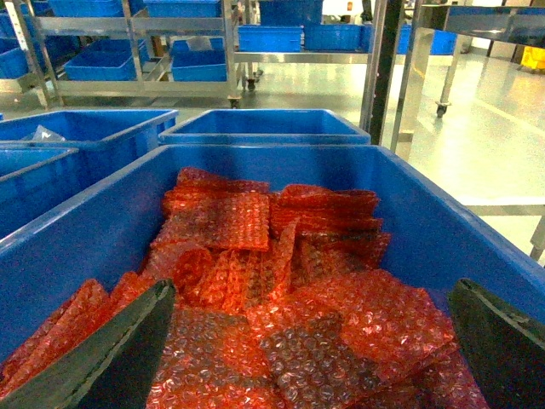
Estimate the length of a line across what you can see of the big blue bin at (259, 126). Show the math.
Real size ≈ 34.5 cm
Edges: (176, 126), (355, 126)
Apparent size = 355 - 176 = 179 px
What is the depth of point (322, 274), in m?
0.381
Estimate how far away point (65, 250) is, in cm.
27.8
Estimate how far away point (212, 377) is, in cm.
22.0
